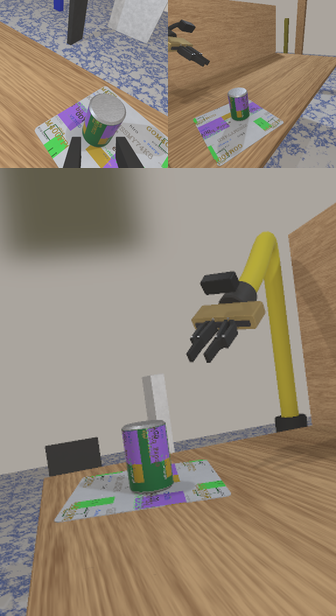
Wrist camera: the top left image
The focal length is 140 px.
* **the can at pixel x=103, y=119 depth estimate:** 257 millimeters
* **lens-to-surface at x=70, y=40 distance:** 1900 millimeters
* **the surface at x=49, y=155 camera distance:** 307 millimeters
